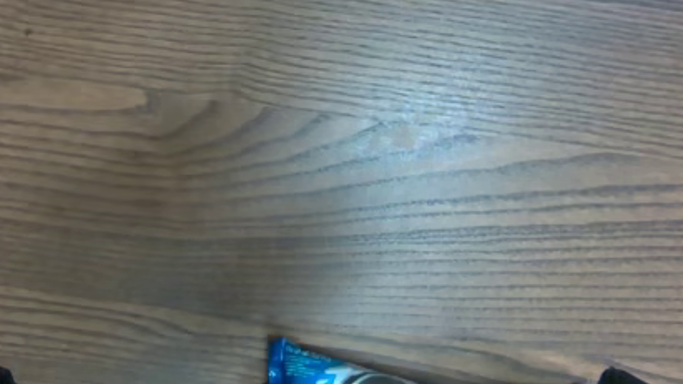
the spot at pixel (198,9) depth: 29.5 centimeters.
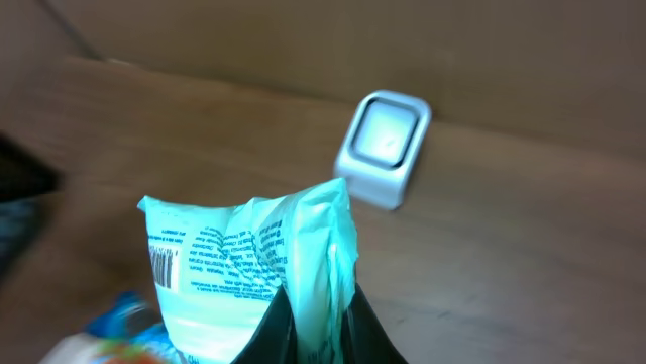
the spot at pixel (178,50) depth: 62.1 centimeters.
